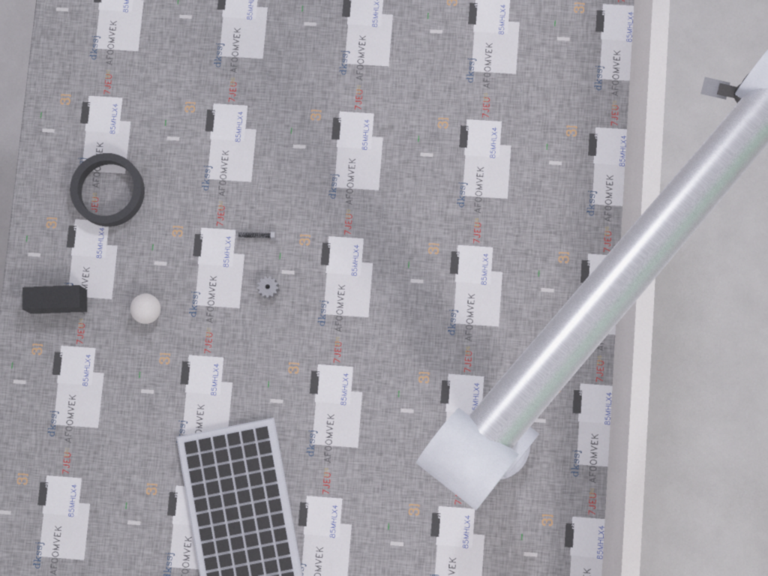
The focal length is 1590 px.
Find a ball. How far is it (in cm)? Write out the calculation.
Location: (145, 308)
Edge pixels: (130, 309), (160, 309)
Apparent size = 160 − 130 = 30 px
Actual size ≈ 3.8 cm
Distance = focal length × actual size ÷ apparent size = 1590 × 3.8 ÷ 30 = 201.4 cm
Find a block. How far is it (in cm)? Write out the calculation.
Location: (55, 299)
Edge pixels: (22, 300), (86, 298)
Apparent size = √((86 − 22)² + (300 − 298)²) = 64 px
Actual size ≈ 8.3 cm
Distance = focal length × actual size ÷ apparent size = 1590 × 8.3 ÷ 64 = 206.2 cm
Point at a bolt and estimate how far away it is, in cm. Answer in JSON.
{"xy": [259, 235], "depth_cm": 212.1}
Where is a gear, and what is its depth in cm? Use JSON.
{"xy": [271, 290], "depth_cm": 209.8}
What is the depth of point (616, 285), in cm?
153.0
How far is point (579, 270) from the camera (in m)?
2.100
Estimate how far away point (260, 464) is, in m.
2.067
